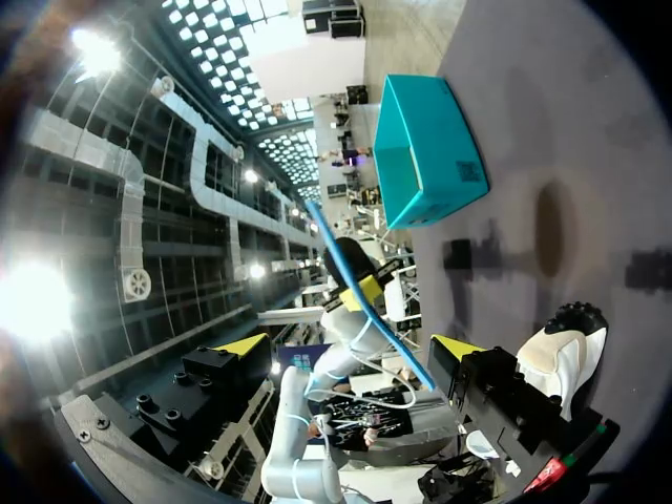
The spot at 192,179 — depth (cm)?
416.8 cm from the camera.
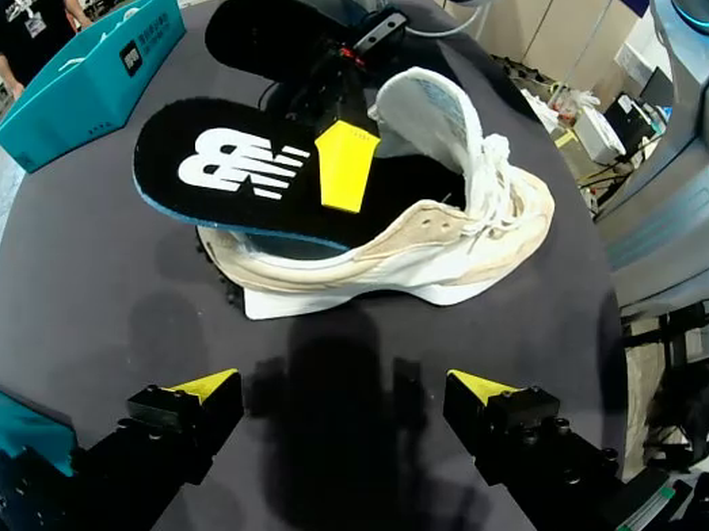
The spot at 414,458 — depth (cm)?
18.5 cm from the camera.
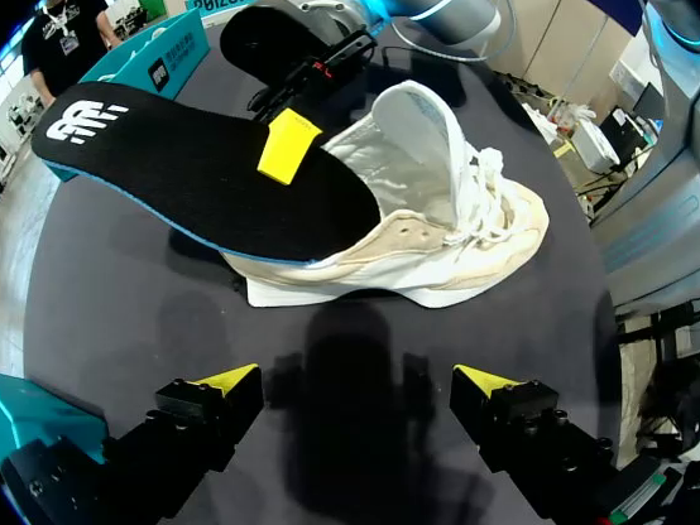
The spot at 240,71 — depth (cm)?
37.4 cm from the camera.
